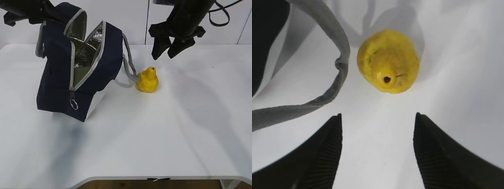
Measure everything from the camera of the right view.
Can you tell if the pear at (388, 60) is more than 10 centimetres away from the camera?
Yes.
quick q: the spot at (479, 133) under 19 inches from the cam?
Yes.
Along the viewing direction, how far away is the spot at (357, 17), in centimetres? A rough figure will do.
27 centimetres.
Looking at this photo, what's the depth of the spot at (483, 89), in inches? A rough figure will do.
10 inches.
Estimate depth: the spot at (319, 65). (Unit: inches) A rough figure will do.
11 inches.
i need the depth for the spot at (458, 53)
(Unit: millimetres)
248 millimetres.
